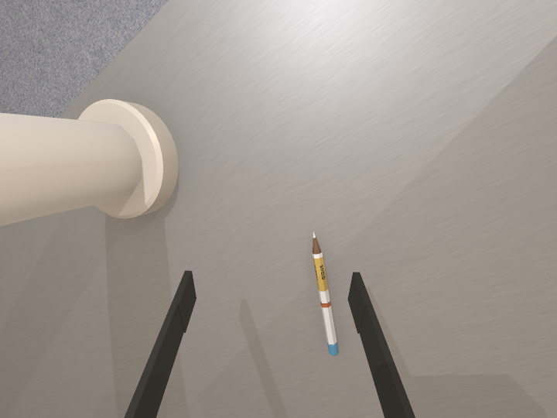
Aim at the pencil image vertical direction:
Down.
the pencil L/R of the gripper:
Right.
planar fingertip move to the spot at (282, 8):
Right: 1cm, up: 14cm.
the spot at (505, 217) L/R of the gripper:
Right.
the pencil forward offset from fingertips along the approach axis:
2cm.
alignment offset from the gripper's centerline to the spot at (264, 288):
Left: 1cm, down: 4cm.
